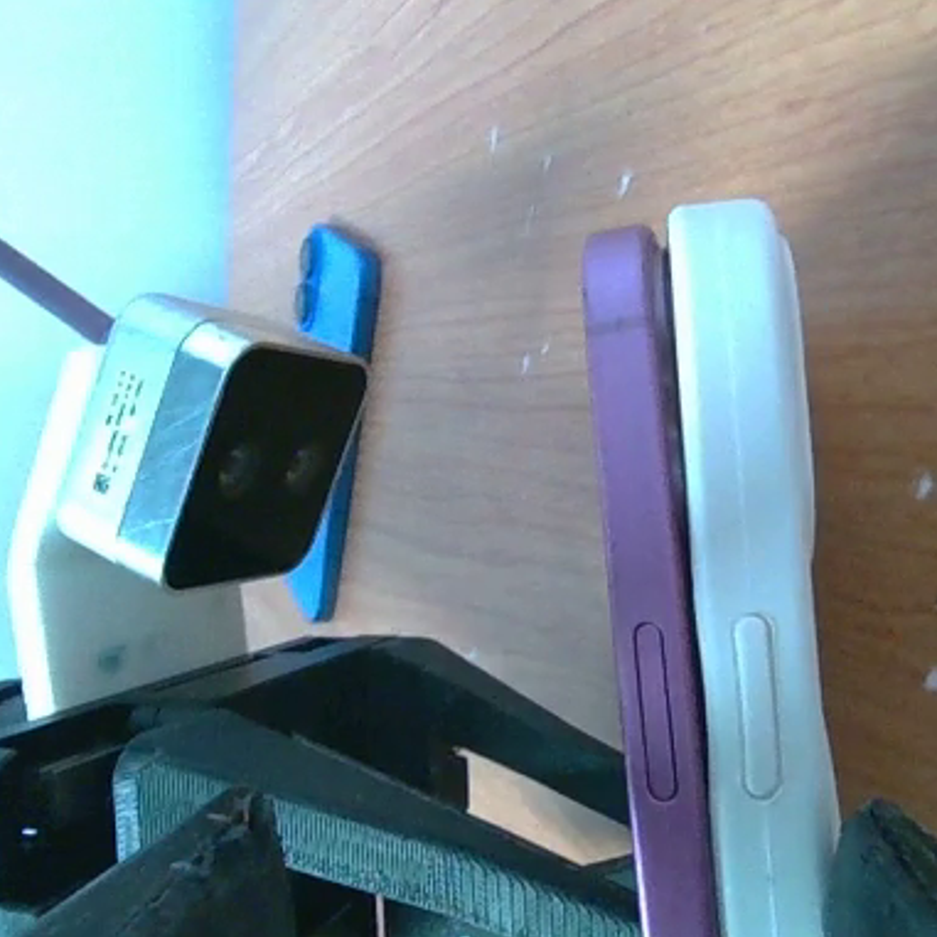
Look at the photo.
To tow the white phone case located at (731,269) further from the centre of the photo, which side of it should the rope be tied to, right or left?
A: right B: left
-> A
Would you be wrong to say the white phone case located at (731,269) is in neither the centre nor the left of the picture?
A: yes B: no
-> B
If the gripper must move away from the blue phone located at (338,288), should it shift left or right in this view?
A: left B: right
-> B
